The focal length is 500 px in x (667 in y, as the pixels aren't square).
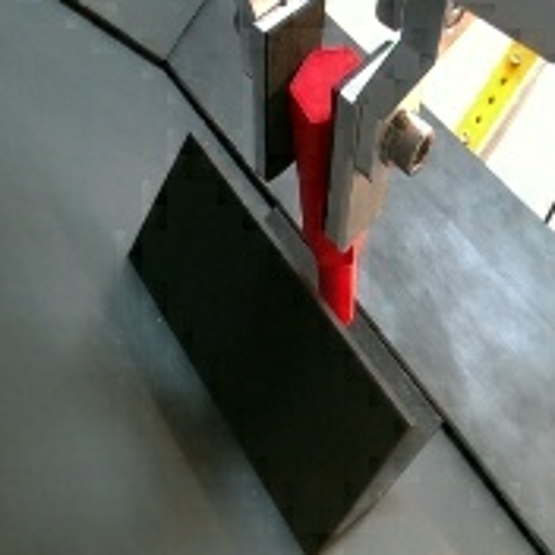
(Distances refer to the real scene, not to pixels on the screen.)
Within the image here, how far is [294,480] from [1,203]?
0.124 metres

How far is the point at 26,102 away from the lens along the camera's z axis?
9.44 inches

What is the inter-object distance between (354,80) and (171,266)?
0.106 metres

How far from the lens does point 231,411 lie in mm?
178

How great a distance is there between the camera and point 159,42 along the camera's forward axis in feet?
1.676

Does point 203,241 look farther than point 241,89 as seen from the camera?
No

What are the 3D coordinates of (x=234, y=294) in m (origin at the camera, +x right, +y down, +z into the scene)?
(-0.015, 0.005, 0.181)

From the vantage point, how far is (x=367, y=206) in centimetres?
13.4

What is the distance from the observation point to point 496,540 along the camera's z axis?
29.0cm

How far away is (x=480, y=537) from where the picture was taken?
274mm

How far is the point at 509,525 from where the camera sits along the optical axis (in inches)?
12.89

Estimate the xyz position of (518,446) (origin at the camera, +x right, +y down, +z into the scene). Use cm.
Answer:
(17.6, 9.2, 35.5)

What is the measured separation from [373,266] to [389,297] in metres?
0.026

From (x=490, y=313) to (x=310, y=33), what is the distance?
12.80 inches

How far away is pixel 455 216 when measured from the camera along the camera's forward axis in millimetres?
453

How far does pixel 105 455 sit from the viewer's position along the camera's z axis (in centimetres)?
13.0

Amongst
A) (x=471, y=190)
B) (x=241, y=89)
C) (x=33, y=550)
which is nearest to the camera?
(x=33, y=550)

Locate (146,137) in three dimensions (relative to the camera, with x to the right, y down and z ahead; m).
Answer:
(-0.088, -0.071, 0.336)

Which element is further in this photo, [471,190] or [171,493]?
[471,190]

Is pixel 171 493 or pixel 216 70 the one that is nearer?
pixel 171 493

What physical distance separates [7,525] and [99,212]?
13.3 cm

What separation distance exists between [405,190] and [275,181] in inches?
4.78

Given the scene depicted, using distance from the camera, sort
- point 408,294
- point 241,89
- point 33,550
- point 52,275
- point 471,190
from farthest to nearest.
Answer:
1. point 241,89
2. point 471,190
3. point 408,294
4. point 52,275
5. point 33,550
